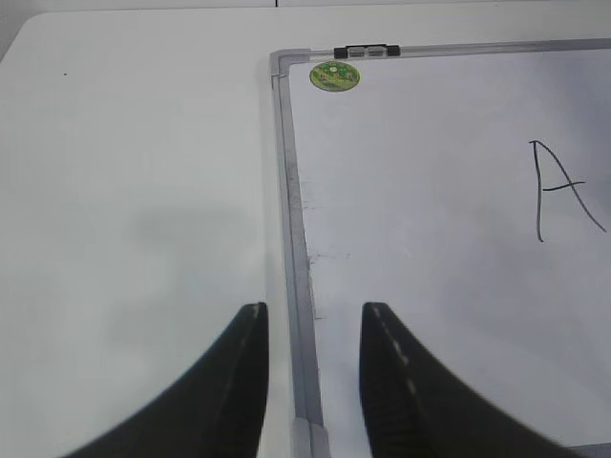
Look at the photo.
### Estimate the camera's range to the spot at 327,207. In centimeters, please.
That's 39.4 cm.

### Taking depth into account, what's the distance between the spot at 327,207 and the spot at 205,411 in centimeters?
Around 32.6 cm, point to point.

### Which one's nearer, the spot at 578,203 or the spot at 594,432?
The spot at 594,432.

